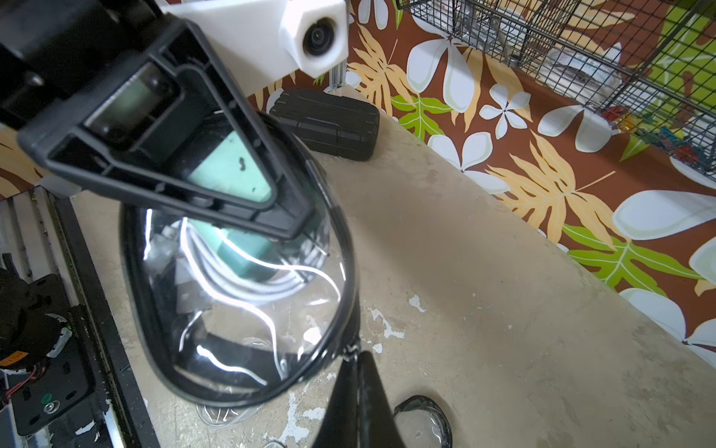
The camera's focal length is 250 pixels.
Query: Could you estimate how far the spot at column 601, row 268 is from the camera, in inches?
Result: It's about 20.0 inches away.
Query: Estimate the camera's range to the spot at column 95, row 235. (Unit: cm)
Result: The spot at column 95, row 235 sits about 44.2 centimeters away.
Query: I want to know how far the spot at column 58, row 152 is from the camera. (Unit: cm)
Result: 7.7 centimeters or so.
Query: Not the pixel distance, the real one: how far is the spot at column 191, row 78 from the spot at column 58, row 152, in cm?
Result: ~4.4 centimeters
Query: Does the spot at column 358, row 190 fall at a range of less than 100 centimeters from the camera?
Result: Yes.
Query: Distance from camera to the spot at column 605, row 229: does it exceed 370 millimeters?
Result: Yes.
